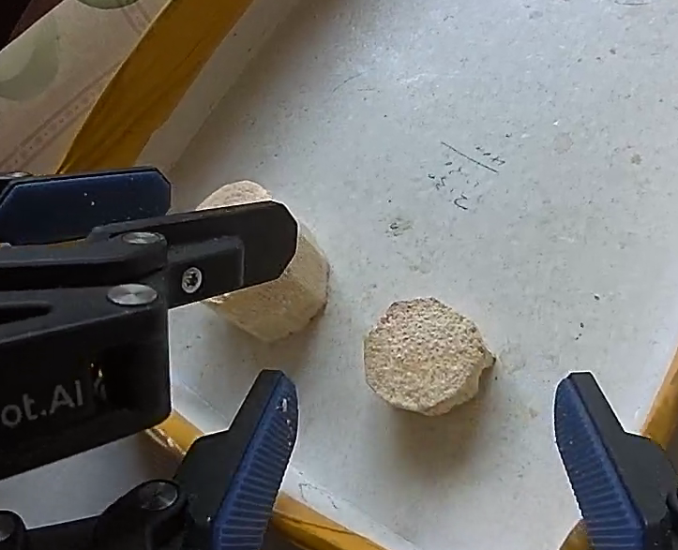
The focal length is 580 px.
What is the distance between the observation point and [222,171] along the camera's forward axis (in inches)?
8.02

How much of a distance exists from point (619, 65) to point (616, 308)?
0.086 m

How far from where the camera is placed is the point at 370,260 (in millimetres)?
174

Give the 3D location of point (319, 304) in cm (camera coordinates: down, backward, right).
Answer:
(0.9, -17.2, -0.6)

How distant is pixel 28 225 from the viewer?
0.136m

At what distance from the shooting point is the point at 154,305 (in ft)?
0.247

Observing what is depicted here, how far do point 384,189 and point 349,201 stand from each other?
1.2 cm

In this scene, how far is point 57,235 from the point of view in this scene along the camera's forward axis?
0.472 ft

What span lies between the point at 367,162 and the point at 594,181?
0.073 metres

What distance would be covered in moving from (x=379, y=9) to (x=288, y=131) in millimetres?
62

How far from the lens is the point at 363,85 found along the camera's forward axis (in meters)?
0.198

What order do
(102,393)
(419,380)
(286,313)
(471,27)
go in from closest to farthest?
(102,393)
(419,380)
(286,313)
(471,27)

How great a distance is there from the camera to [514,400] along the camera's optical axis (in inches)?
5.72

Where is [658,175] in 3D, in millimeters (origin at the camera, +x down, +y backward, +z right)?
(-29, -151, 94)

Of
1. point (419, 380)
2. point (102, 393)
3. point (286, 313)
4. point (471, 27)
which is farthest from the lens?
point (471, 27)

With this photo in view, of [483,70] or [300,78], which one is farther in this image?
[300,78]

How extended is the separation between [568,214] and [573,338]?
0.037m

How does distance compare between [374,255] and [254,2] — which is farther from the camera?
[254,2]

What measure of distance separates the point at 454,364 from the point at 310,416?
0.158 ft

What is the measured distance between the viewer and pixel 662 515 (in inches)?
2.72

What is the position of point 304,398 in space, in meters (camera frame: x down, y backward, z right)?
(0.036, -0.166, -0.011)

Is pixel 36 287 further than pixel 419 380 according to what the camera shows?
No

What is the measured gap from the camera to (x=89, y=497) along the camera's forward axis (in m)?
0.191
